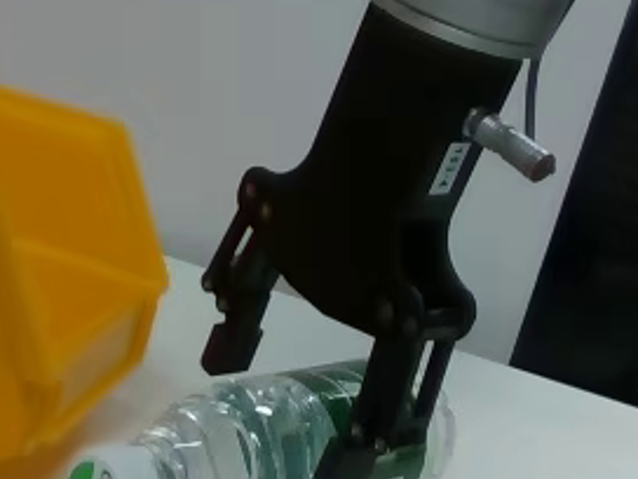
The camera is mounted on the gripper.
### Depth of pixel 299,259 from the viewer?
43.3 centimetres

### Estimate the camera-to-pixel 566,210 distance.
224.3 centimetres

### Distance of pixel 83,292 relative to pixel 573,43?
36.1 centimetres

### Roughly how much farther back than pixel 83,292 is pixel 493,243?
27.2 centimetres

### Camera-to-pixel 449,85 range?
39.2 centimetres

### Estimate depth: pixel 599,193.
222.8 centimetres

